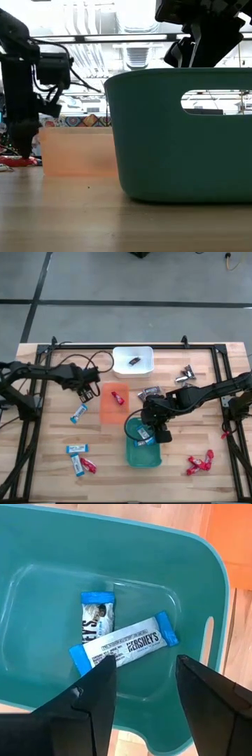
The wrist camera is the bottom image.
how far is the teal tray @ column 82, row 521 in front of gripper along the direction its pointing
[1] 0.27m [2] 0.04m [3] 0.14m [4] 0.08m

[4] 0.08m

Which way, up or down in the wrist camera picture, should the jaws move so they point straight at the teal tray @ column 82, row 521?
[1] down [2] up

[2] up

